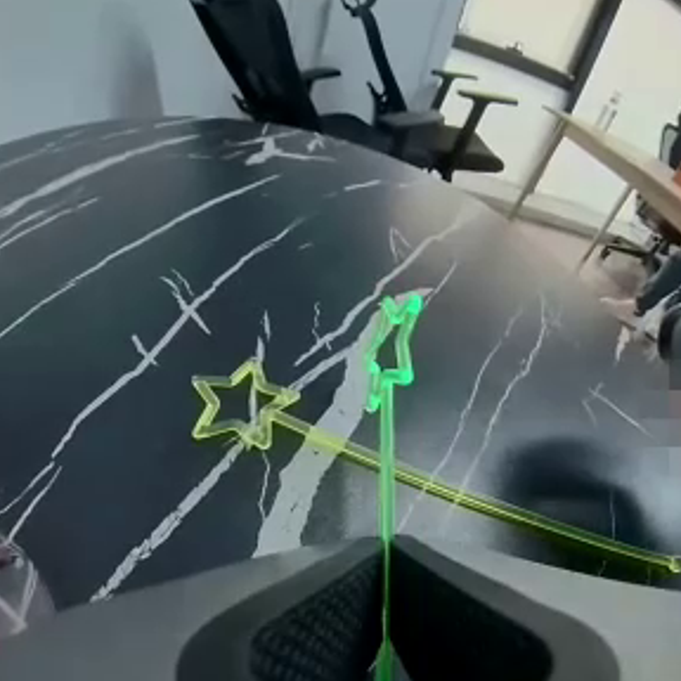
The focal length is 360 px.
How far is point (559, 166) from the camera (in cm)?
225.8
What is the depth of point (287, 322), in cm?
18.2
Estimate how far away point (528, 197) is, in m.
2.310
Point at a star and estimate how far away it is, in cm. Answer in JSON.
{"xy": [256, 433], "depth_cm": 13.9}
